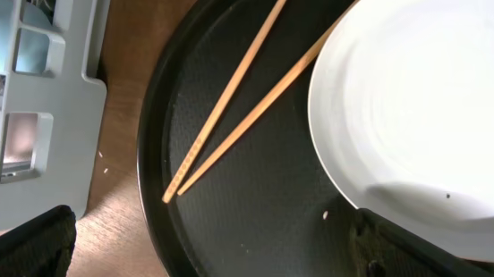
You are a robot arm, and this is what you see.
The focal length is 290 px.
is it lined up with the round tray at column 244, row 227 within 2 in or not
no
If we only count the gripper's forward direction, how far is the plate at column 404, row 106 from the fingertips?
approximately 4.5 in
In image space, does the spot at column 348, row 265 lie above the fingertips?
no
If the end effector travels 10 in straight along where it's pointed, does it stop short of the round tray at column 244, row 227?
no
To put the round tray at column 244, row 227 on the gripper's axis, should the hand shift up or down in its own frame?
down
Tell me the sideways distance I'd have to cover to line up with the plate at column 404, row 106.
right: 5.3 in
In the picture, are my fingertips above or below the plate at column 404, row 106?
below
